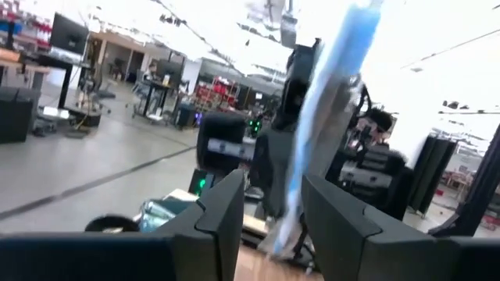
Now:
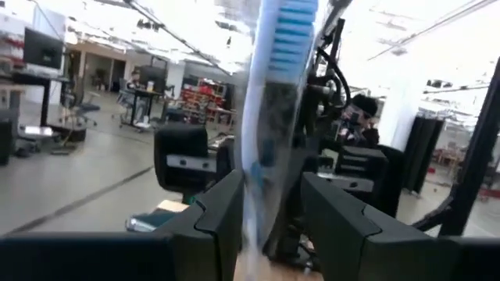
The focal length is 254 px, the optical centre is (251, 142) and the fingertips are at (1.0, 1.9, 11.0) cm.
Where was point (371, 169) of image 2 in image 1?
[390, 167]
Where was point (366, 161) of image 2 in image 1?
[386, 160]
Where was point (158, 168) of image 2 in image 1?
[199, 149]
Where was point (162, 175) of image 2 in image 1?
[202, 156]
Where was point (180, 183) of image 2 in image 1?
[217, 165]
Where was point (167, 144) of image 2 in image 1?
[210, 129]
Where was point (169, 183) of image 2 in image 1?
[207, 164]
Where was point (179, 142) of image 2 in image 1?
[220, 128]
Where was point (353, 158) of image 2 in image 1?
[375, 156]
